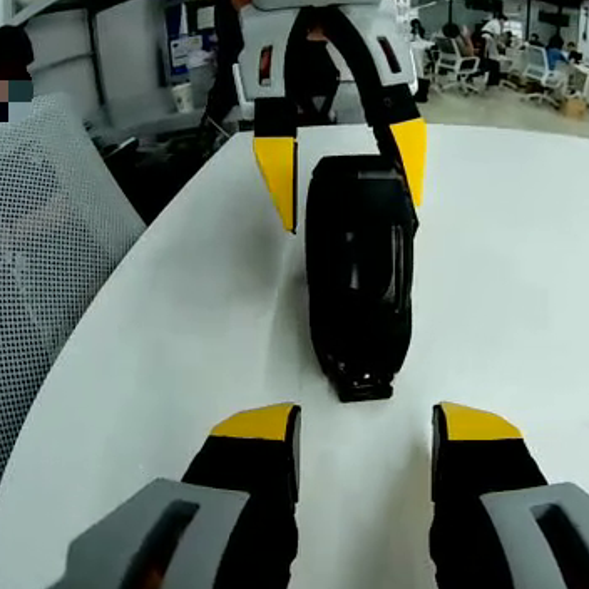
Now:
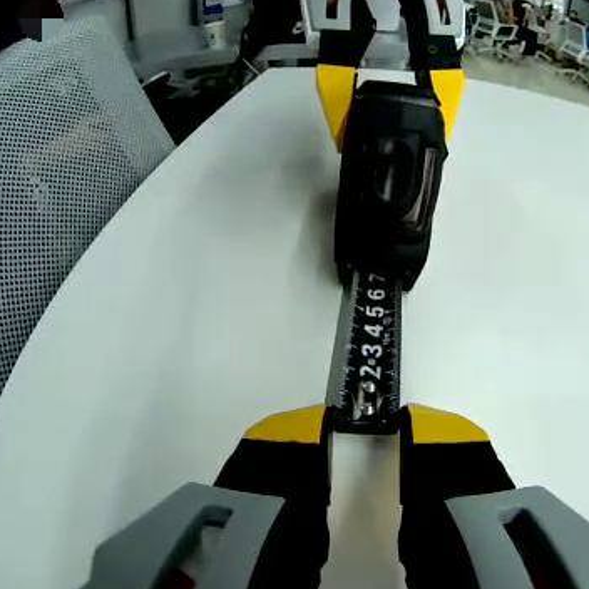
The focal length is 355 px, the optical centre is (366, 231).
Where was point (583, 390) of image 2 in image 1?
[583, 441]
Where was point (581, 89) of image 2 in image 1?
[548, 111]
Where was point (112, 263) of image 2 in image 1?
[92, 356]
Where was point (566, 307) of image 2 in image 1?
[557, 357]
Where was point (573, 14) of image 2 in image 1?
[532, 37]
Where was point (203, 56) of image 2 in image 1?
[172, 120]
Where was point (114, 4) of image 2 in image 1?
[83, 68]
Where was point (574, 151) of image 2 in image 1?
[549, 185]
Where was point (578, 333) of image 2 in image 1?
[572, 383]
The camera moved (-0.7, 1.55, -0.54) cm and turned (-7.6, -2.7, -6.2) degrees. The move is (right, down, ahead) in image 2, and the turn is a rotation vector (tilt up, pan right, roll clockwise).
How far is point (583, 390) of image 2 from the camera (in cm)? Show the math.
Same point in image 1: (583, 441)
Lens distortion: too large to triangulate
Depth ≈ 13.2 cm
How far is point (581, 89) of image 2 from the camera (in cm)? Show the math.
Same point in image 1: (548, 111)
Lens distortion: too large to triangulate
Depth ≈ 335.1 cm
